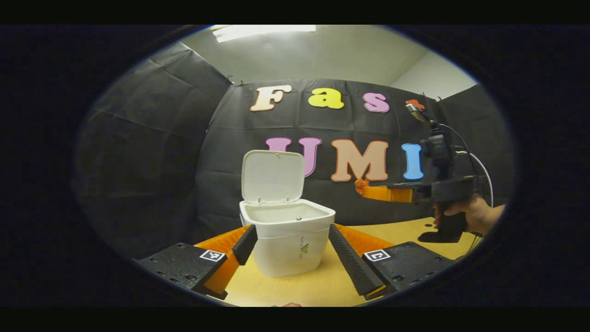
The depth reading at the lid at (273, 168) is 0.427 m.
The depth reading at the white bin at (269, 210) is 0.420 m.
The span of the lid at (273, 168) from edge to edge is 0.196 m.
